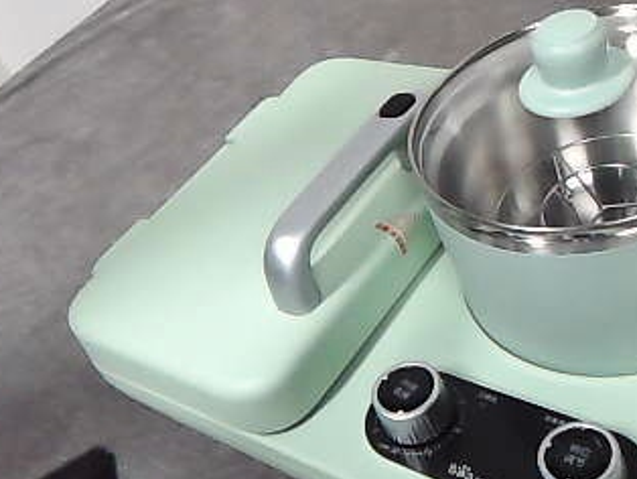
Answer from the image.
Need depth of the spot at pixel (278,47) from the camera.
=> I'd estimate 84.0 cm.
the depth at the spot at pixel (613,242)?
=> Estimated at 33.5 cm.
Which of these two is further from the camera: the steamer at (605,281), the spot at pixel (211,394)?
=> My answer is the spot at pixel (211,394).
